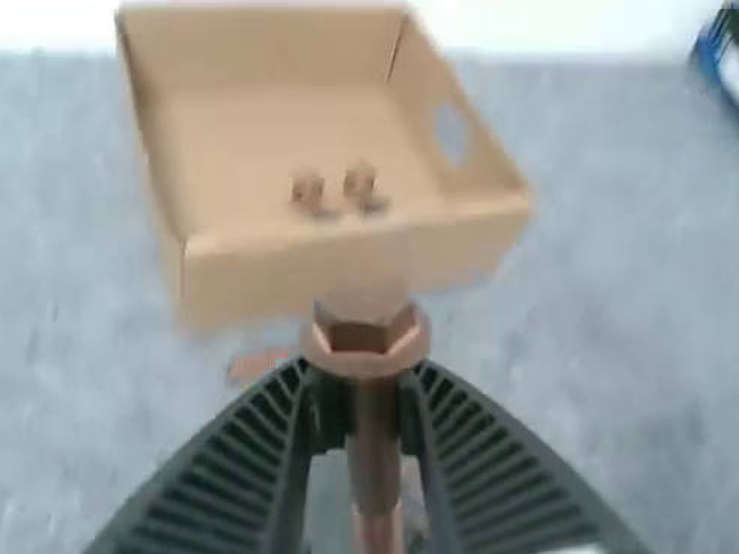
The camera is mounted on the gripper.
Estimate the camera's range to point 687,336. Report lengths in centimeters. 42.5 cm
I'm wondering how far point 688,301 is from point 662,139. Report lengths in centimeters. 17.8 cm
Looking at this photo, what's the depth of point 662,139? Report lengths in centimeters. 55.9 cm
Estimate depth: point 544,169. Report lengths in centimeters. 49.6 cm
